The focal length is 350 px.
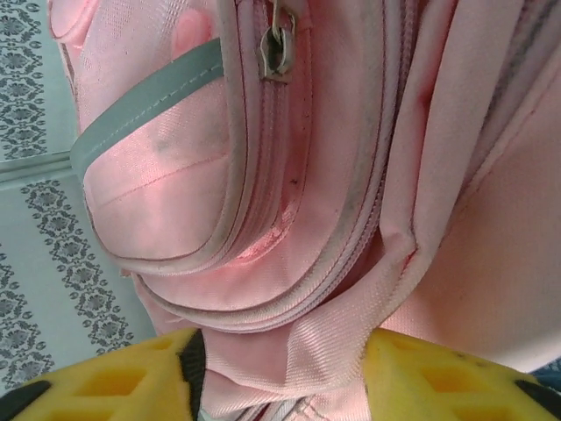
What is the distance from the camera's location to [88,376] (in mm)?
67

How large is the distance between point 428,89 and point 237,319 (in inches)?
3.51

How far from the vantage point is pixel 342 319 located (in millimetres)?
90

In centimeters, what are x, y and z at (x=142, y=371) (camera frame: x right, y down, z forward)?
(-2.8, 3.2, 7.0)

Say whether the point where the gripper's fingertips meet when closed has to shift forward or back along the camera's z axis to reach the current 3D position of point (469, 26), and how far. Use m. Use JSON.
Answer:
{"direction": "back", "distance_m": 0.022}

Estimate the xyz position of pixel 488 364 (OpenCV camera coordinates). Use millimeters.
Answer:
(42, 30, 69)

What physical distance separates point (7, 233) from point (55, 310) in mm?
174

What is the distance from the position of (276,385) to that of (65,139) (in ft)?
2.48

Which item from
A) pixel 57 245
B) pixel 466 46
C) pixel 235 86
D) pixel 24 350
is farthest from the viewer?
pixel 57 245

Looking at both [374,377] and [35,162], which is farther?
[35,162]

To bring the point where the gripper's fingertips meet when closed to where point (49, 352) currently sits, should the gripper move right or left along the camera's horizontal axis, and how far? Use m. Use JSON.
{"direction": "left", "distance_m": 0.410}

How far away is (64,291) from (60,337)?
3.28 inches

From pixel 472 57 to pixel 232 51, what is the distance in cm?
5.7

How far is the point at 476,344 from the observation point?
0.10 m

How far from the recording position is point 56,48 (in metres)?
0.50

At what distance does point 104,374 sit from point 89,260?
2.358ft

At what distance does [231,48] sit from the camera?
0.09 m

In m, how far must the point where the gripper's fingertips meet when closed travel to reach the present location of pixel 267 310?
0.02

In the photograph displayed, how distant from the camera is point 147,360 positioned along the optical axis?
73mm

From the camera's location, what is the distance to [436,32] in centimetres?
7.7

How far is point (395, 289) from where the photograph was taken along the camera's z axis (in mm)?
85

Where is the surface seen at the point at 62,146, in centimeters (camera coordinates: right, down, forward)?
(-45.1, -13.9, 70.6)

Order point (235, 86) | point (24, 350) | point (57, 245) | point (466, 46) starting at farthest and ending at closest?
point (57, 245) > point (24, 350) > point (235, 86) > point (466, 46)

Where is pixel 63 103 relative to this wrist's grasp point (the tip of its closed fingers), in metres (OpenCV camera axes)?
(-0.385, -0.230, 0.510)

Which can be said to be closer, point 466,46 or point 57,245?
point 466,46

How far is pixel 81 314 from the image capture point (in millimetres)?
650

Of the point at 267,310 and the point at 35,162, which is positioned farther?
the point at 35,162
